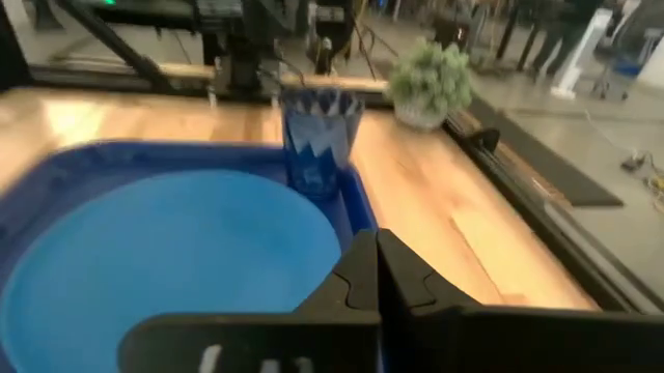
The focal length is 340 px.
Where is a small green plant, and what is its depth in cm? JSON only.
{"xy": [430, 81], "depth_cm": 52.1}
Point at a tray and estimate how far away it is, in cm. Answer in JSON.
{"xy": [79, 174], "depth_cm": 38.0}
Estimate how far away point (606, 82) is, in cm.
429.0
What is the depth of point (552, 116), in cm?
340.2
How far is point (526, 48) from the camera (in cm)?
430.4
